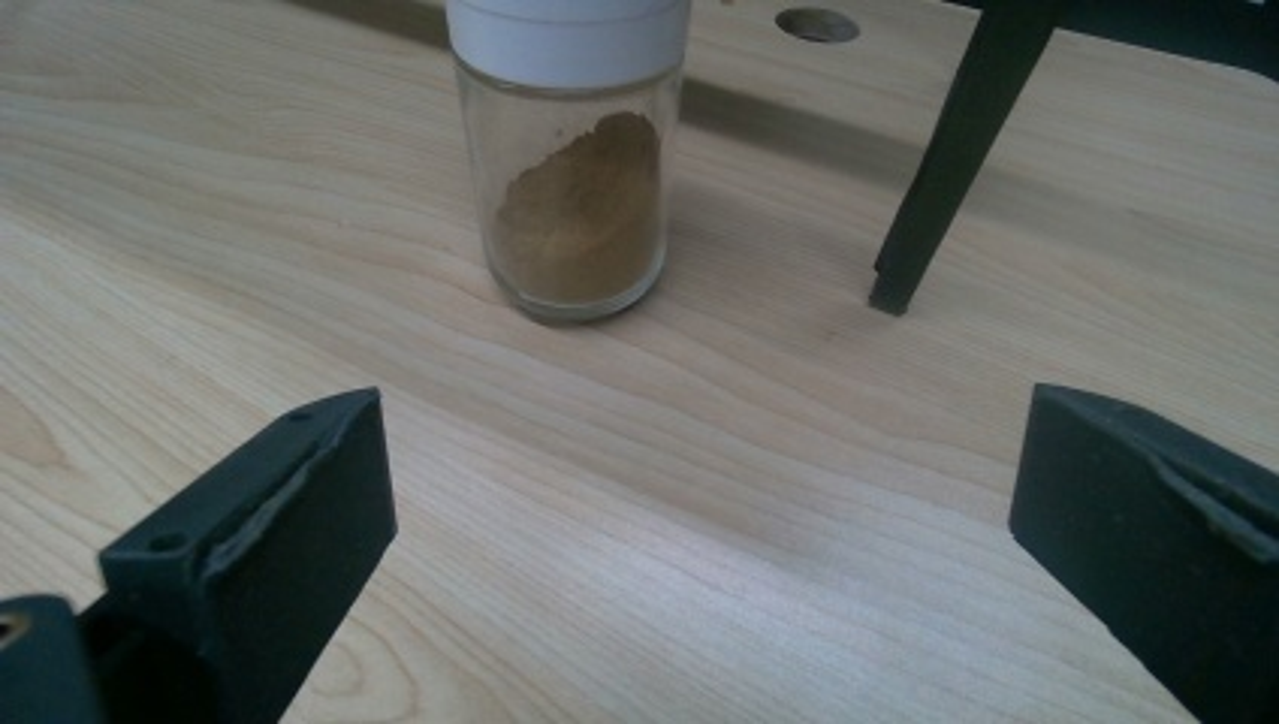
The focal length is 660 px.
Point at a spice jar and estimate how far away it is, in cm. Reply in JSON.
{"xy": [571, 64], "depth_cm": 14.7}
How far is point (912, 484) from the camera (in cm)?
18.3
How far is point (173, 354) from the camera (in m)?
0.193
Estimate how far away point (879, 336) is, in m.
0.220
